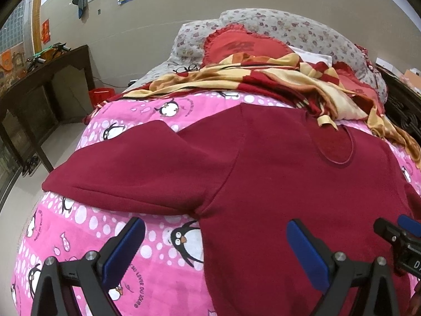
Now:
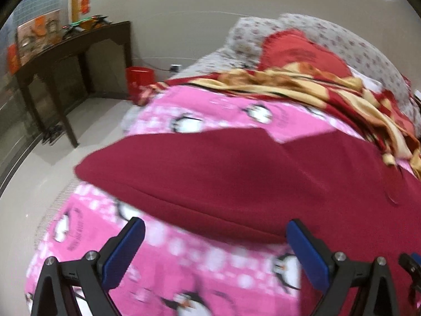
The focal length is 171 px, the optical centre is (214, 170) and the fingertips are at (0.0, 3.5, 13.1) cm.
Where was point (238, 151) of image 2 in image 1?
[139, 144]
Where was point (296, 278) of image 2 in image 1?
[199, 250]
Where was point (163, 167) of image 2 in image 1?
[90, 167]
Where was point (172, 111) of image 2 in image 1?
[104, 124]
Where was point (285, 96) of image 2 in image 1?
[196, 88]
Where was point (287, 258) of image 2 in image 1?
[186, 230]
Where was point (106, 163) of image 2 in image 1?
[59, 174]
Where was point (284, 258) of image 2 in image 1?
[183, 230]
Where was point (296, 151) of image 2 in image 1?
[195, 133]
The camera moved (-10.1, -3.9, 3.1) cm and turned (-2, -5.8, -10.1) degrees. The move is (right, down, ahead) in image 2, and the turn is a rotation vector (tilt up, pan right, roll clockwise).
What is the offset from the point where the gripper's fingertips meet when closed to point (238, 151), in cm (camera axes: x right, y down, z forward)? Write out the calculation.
Match in image 1: (139, 144)
Lens distortion: too large to triangulate
Depth ≈ 18.7 cm
Right of the camera = (x − centre x) × depth / focal length = (238 − 214) × 18.7 / 171 = 2.6 cm
Down from the camera = (y − centre y) × depth / focal length = (151 − 170) × 18.7 / 171 = -2.1 cm
From the fingertips = (right, down, depth) − fingertips = (2.6, -2.1, 18.7) − (0.0, 3.5, 13.1) = (2.6, -5.6, 5.6) cm
Would the fingertips close on that exact spot? no
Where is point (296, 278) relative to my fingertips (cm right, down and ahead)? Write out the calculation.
Match in image 1: (199, 250)
Lens distortion: too large to triangulate
Depth ≈ 14.2 cm
Right of the camera ≈ 8.8 cm
Down from the camera ≈ 11.7 cm
From the fingertips = (right, down, depth) − fingertips = (8.8, 11.7, 14.2) − (0.0, 3.5, 13.1) = (8.8, 8.2, 1.1) cm
Would the fingertips close on that exact spot? no
